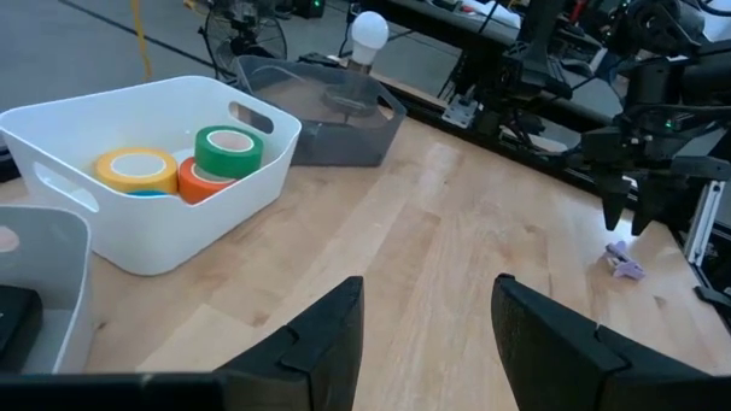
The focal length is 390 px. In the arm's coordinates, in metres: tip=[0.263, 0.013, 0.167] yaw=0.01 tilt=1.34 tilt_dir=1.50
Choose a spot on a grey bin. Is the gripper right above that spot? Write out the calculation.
Grey bin: pixel (344, 136)
Spot straight below the gripper: below the picture
Offset right in the picture ≈ -0.031 m
Offset up in the picture ≈ 0.365 m
Picture right, in the arm's axes = (cos(yaw), sin(yaw)) = (cos(0.01), sin(0.01)) = (1.000, 0.010)
Picture up, in the arm's axes = (-sin(yaw), cos(yaw)) = (-0.010, 1.000)
Move = offset right × picture right + offset up × picture up = -0.031 × (1.000, 0.010) + 0.365 × (-0.010, 1.000) = (-0.035, 0.365) m
New position = tip + move = (0.263, 0.013) + (-0.035, 0.365) = (0.228, 0.378) m
Length of the move = √((-0.035)² + 0.365²) = 0.367 m
Lined up (within 0.02 m)? 0.367 ≥ 0.02, so no
